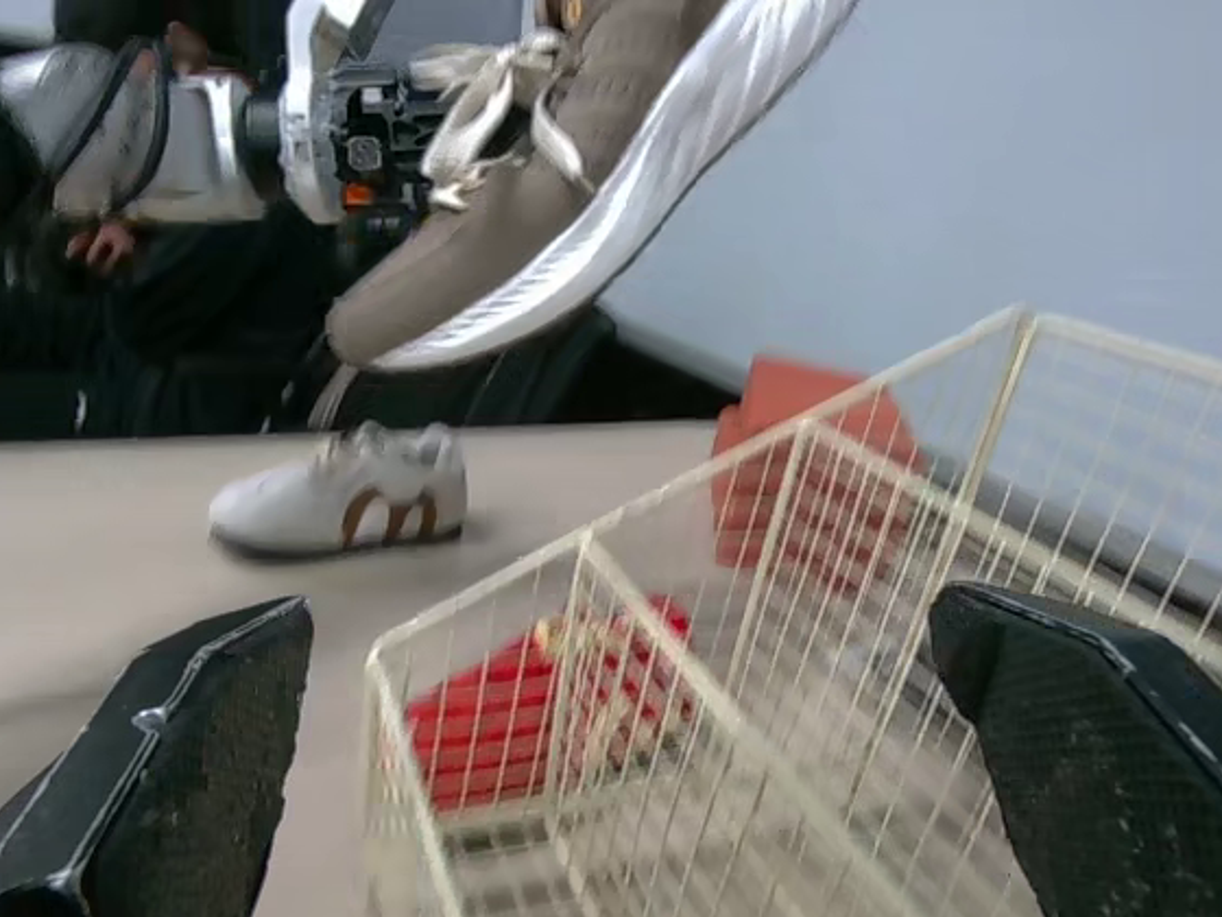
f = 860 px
Making a two-panel strip of the white shoe @ 374,490 and the tan shoe @ 588,184 arranged as they are in the photo, which panel goes on the left, the tan shoe @ 588,184 or the white shoe @ 374,490?
a) the tan shoe
b) the white shoe
=> b
If the image were mirrored left-to-right, which side would the tan shoe @ 588,184 be on relative to the white shoe @ 374,490, right or left?
a) right
b) left
=> b
